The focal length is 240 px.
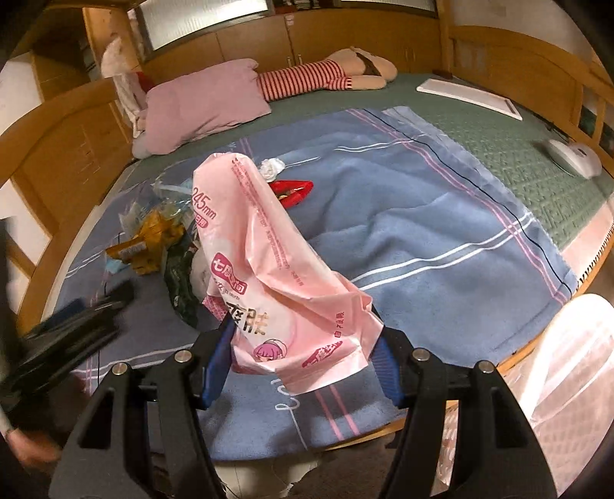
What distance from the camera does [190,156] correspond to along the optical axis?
2.045 feet

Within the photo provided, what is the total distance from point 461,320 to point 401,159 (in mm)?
318

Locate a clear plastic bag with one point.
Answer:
[575,368]

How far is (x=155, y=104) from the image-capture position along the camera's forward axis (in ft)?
2.179

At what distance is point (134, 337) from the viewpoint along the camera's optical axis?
0.806ft

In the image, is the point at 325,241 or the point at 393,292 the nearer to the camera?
the point at 393,292

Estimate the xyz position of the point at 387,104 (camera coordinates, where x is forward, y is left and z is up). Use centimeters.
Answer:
(64.8, -27.4, 48.1)

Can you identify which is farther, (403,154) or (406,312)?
(403,154)

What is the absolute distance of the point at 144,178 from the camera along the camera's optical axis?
0.621m

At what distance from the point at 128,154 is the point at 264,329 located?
108.9 centimetres

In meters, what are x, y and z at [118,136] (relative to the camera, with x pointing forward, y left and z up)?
(0.679, 0.791, 0.478)

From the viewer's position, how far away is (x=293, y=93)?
87.1 centimetres

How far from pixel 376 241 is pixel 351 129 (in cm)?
37.0

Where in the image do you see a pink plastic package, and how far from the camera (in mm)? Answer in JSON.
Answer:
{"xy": [261, 269], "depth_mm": 107}

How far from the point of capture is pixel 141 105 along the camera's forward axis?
78.7 cm

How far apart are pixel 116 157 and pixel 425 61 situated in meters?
1.839

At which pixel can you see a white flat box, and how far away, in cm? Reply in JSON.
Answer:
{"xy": [467, 96], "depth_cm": 70.6}

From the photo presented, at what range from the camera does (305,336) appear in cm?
10.6

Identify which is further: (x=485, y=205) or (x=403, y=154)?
(x=403, y=154)

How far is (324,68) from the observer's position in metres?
0.829
